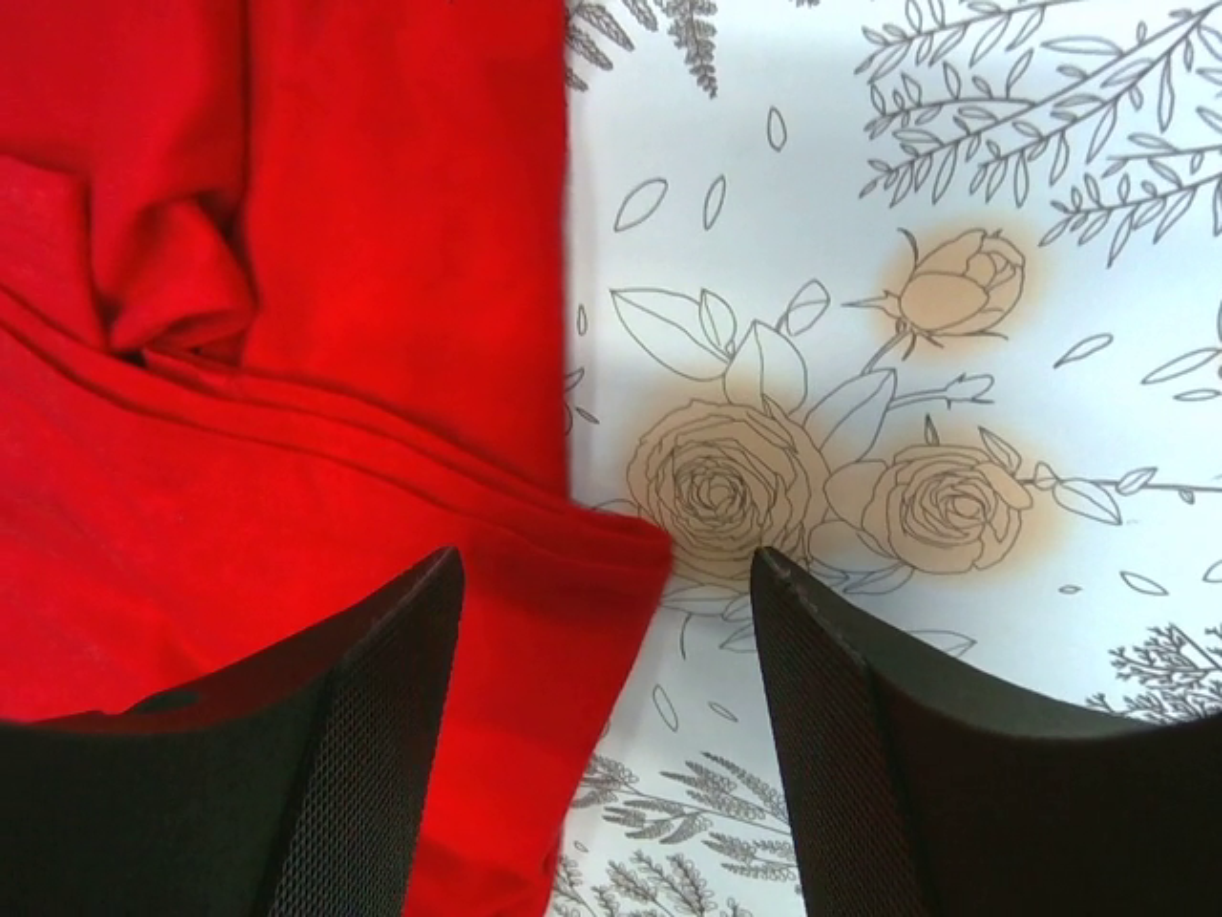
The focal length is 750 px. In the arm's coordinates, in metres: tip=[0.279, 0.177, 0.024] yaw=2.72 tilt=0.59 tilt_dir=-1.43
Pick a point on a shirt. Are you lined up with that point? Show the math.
Shirt: at (289, 383)
Where the gripper would land: (619, 544)
Gap right in the image: about -0.068 m
Gap up in the image: about 0.032 m
Image right, in the arm's axes = (cos(yaw), sin(yaw)) = (cos(2.72), sin(2.72)) = (-0.912, 0.409)
Image up, in the arm's axes = (-sin(yaw), cos(yaw)) = (-0.409, -0.912)
Move = gap right * image right + gap up * image up = -0.068 * (-0.912, 0.409) + 0.032 * (-0.409, -0.912) = (0.049, -0.057) m
Goal = tip + move = (0.279, 0.177) + (0.049, -0.057) = (0.328, 0.120) m
Distance to move = sqrt(0.049^2 + (-0.057)^2) = 0.075 m
Lined up (within 0.02 m)? 0.075 >= 0.02, so no
